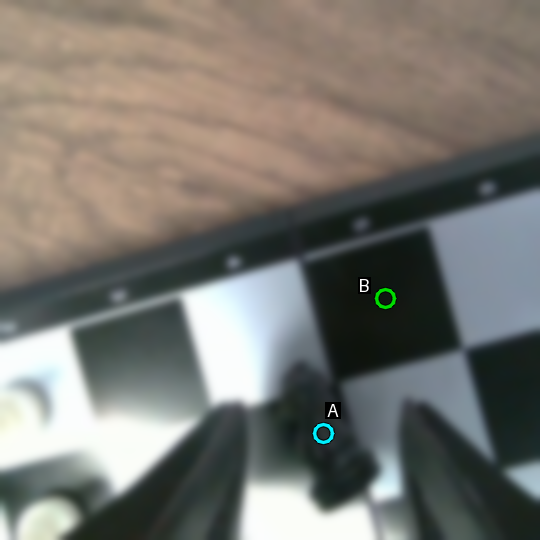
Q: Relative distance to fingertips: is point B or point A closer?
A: point A
